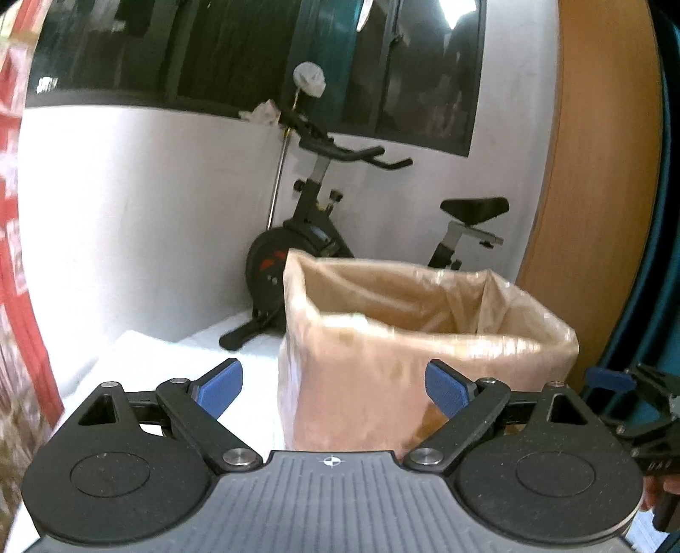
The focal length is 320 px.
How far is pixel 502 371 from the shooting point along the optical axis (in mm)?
244

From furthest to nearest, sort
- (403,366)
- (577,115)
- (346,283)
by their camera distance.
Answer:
1. (577,115)
2. (346,283)
3. (403,366)

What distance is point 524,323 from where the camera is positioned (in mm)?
355

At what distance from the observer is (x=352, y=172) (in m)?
1.583

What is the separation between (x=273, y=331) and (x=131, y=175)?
1.008m

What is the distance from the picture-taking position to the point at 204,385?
0.305 ft

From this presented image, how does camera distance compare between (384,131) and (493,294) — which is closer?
(493,294)

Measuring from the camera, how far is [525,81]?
1012 millimetres

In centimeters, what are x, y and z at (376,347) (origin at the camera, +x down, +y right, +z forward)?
(4.5, 2.9, 22.1)

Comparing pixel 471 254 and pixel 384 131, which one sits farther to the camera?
pixel 384 131

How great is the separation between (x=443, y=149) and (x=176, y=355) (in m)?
1.365

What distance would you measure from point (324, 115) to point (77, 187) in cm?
145.6

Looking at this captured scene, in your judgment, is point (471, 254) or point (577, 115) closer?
point (577, 115)

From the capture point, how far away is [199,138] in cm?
121.0

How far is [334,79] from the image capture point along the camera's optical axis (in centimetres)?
167.4

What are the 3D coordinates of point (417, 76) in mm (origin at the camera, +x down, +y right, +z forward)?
(-1102, 438, 1382)

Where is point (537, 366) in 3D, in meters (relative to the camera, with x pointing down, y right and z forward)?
(0.079, 0.194, 0.250)

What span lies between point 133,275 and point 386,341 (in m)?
1.242

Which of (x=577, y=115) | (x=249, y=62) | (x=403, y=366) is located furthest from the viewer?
(x=249, y=62)

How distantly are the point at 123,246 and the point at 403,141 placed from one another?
1343mm

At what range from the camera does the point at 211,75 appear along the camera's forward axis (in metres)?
1.253

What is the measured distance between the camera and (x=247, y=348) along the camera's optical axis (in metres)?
1.425
